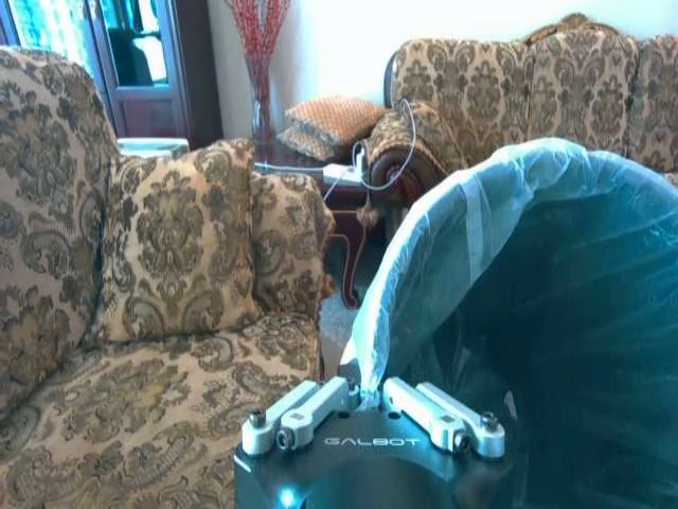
distance pixel (45, 370) and pixel (443, 310)
(Unit: meters) Return JSON.
=> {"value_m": 0.944}
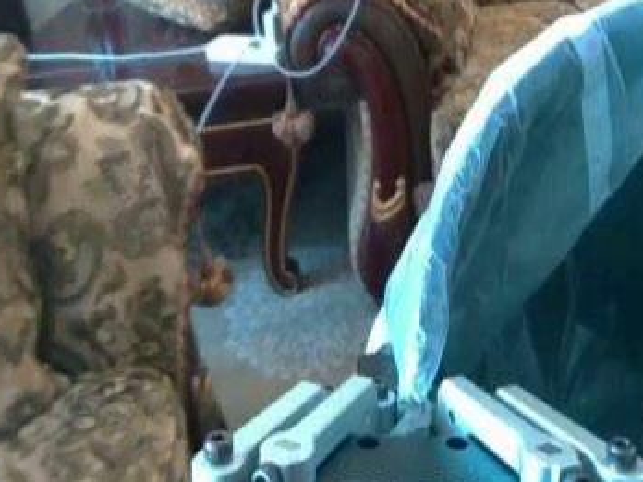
distance pixel (130, 283) and pixel (30, 104)
(Unit: meters) Return JSON.
=> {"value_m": 0.248}
